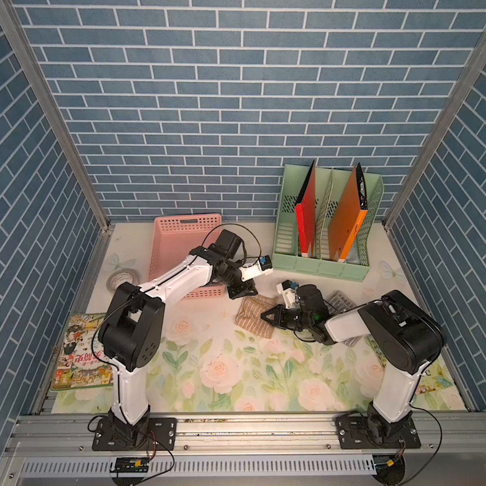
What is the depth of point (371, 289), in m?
1.040
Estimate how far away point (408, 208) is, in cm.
115.6
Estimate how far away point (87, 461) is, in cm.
71.8
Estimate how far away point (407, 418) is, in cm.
65.5
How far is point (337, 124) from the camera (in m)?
0.947
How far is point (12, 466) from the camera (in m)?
0.712
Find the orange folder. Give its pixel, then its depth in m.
(346, 220), 0.881 m
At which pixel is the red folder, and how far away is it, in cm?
(305, 204), 88.8 cm
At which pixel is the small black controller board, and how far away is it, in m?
(121, 463), 0.726 m
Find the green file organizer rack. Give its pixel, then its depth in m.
(330, 184), 1.051 m
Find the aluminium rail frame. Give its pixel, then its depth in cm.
(42, 450), 73.3 cm
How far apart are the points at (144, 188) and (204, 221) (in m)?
0.259
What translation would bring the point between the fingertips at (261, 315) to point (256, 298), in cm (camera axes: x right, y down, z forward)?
-1.3, -4.9, 3.4
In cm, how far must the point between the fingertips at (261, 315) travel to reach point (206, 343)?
19.0
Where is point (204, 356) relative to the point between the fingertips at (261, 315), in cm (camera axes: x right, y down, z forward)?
-17.4, 10.3, -7.6
